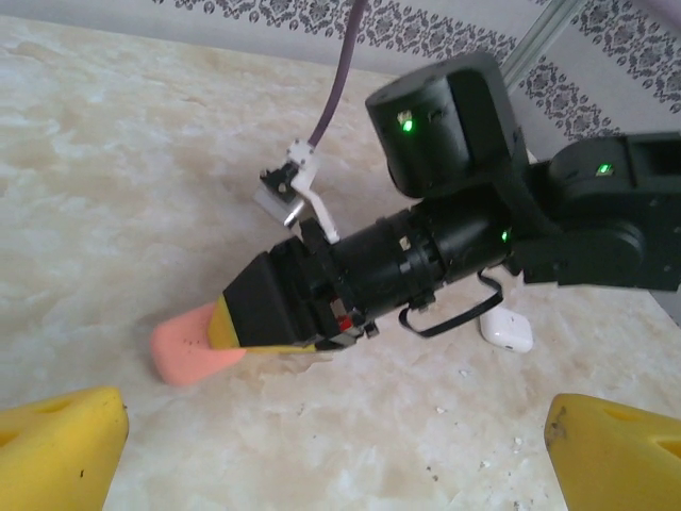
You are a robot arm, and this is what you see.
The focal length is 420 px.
what is distance of the white case at 508,331 to the camera around 421 millimeters
Let me know the depth of the bench at 129,171. around 371 millimeters
Quick one: depth of point 535,477? around 356 millimeters
Not the pixel distance, the real one: how far is the bench at 129,171 from point 559,84? around 774 millimeters
Camera-to-point 170,282 range? around 326 millimeters
What is the depth value of point 559,84? around 780 millimeters
Point 430,251: less than 300 millimeters from camera? Return a boolean. true
From the camera's point of view, how much farther is point 79,211 than point 109,456? around 245 millimeters
